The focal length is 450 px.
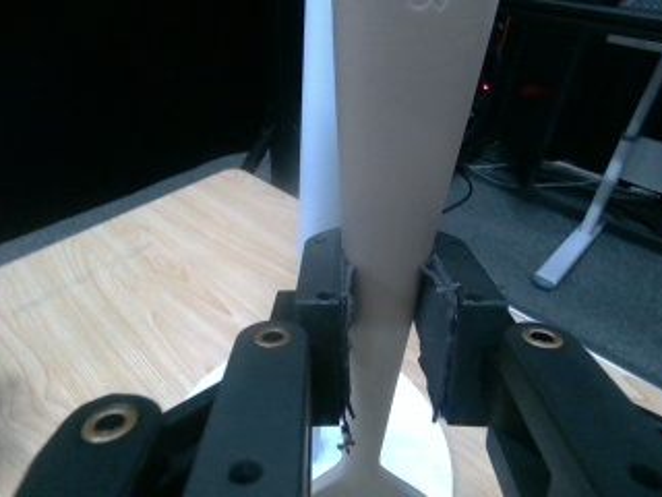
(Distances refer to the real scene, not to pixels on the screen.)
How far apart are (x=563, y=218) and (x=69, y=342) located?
1.718m

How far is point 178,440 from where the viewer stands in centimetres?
6.3

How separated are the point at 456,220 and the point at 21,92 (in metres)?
1.381

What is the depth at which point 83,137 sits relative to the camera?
1.273 metres

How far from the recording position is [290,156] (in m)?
1.612

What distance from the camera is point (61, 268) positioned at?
1.606 feet

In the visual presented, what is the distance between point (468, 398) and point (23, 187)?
1428 mm

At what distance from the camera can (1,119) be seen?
1.106 meters

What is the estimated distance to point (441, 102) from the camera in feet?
0.218

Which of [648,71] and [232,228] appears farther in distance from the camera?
[648,71]

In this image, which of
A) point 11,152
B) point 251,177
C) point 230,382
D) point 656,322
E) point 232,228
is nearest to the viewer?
point 230,382

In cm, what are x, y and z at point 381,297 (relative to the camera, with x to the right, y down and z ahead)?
(1.0, 1.0, 9.1)

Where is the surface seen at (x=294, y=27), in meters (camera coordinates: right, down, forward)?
(-0.108, -0.663, 1.348)

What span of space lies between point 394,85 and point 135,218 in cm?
56.2

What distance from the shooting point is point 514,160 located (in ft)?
6.203

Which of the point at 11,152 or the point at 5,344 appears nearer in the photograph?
the point at 5,344

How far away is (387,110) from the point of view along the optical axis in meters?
0.068

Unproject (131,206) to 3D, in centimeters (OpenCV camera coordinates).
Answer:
(-65.8, -14.0, 148.9)

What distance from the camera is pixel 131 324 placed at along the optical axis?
43.1 centimetres

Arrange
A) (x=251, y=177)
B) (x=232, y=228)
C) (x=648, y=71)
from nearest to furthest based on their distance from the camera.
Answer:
(x=232, y=228) → (x=251, y=177) → (x=648, y=71)

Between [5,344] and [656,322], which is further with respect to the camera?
[656,322]

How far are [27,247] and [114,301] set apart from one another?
44.39 inches

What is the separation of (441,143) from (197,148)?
5.299 ft
